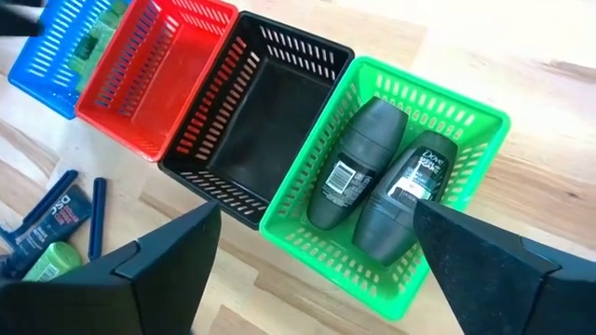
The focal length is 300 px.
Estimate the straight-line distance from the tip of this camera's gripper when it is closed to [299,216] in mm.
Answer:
156

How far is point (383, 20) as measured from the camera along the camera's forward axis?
28.3cm

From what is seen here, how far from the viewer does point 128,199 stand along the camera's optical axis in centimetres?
32.5

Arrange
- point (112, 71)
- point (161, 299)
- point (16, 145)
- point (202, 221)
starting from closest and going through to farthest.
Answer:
point (161, 299) < point (202, 221) < point (112, 71) < point (16, 145)

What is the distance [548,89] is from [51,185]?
51.2 cm

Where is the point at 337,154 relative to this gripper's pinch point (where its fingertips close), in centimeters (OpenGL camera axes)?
(2.1, 2.8, -12.6)

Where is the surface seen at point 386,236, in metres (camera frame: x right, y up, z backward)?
(0.062, -0.049, -0.211)

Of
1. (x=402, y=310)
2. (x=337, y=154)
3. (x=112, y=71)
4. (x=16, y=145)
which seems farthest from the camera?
(x=16, y=145)

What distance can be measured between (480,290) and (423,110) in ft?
0.595

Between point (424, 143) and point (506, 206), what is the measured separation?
81mm

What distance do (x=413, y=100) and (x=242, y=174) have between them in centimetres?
16.4

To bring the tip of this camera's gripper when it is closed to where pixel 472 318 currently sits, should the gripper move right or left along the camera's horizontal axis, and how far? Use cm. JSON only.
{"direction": "right", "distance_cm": 3.6}

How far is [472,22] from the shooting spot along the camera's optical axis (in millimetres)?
261

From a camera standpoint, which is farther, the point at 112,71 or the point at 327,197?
the point at 112,71

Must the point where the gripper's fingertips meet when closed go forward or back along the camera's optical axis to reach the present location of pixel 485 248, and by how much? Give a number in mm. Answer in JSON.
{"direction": "back", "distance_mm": 35}

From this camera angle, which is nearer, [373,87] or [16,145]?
[373,87]

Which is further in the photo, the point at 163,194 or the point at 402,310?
the point at 163,194

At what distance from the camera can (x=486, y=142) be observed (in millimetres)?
202

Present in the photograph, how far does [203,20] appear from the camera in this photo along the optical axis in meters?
0.308

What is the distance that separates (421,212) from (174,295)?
0.080 meters

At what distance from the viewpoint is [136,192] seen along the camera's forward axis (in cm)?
32.4

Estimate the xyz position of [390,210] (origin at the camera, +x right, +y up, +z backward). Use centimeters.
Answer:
(6.5, -3.1, -21.2)

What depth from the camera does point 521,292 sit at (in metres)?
0.064

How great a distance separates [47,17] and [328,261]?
0.386 meters

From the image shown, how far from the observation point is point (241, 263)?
0.923ft

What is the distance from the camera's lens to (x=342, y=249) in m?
0.256

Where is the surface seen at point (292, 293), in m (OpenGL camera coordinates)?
(-0.004, -0.112, -0.265)
